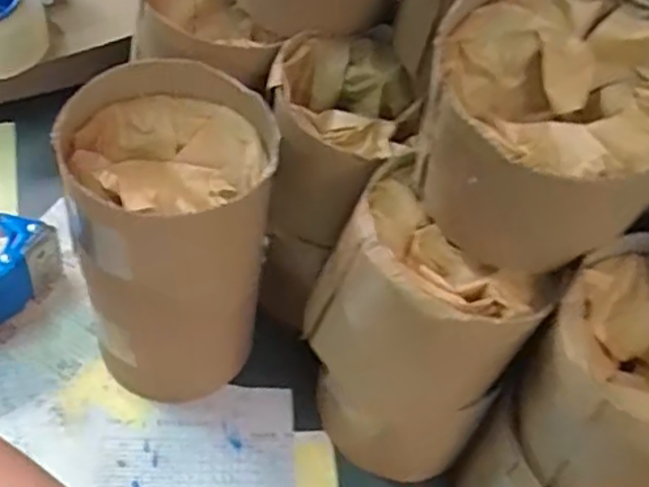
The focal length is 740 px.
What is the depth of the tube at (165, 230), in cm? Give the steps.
Edge pixels: (152, 59), (216, 391)
Actual span: about 22.6 cm
Apparent span = sqrt((216 - 152)^2 + (391 - 59)^2) = 338 px
Depth = focal length * actual span / apparent span = 740 * 22.6 / 338 = 49.5 cm
